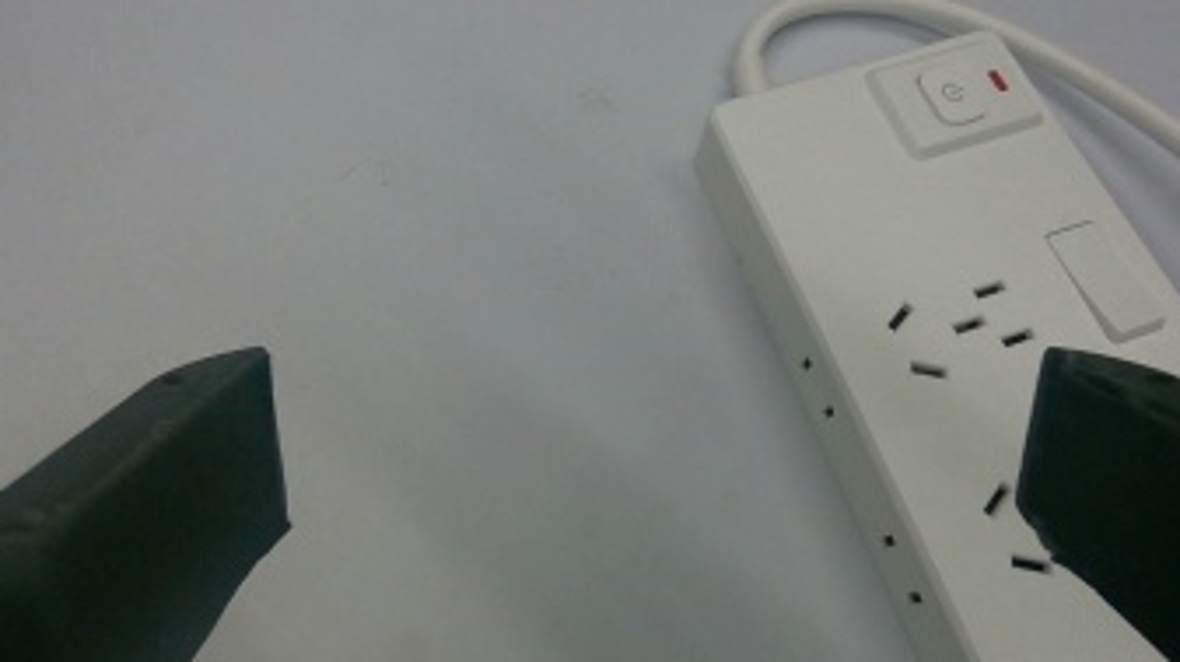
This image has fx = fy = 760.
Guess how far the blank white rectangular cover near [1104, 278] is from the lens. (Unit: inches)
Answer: In camera coordinates, the blank white rectangular cover near [1104, 278] has a depth of 7 in.
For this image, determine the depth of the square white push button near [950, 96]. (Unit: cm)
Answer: The depth of the square white push button near [950, 96] is 19 cm.
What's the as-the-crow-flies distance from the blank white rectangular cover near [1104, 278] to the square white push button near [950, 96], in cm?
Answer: The distance separating the blank white rectangular cover near [1104, 278] and the square white push button near [950, 96] is roughly 6 cm.
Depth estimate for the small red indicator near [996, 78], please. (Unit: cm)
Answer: The depth of the small red indicator near [996, 78] is 20 cm.
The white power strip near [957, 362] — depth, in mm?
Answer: The camera sees the white power strip near [957, 362] at a depth of 168 mm.
